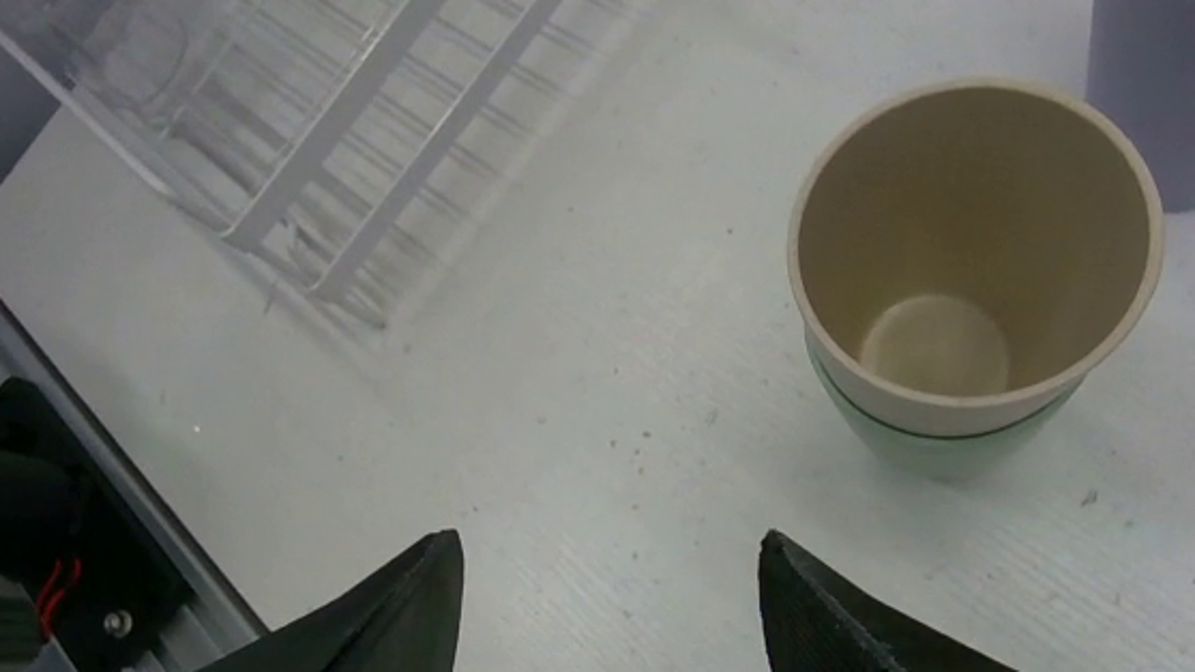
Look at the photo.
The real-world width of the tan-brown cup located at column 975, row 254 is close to 7.9 cm.
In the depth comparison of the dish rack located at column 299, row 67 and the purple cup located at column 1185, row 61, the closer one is the purple cup.
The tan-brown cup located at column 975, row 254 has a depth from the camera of 25.5 cm.
